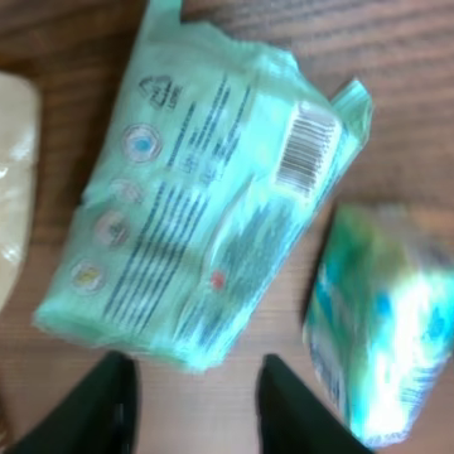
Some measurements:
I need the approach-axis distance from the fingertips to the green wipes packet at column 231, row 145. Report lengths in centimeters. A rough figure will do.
roughly 5cm
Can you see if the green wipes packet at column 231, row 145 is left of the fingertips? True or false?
false
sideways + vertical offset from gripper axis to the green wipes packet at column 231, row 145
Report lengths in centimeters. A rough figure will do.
right: 1cm, up: 4cm
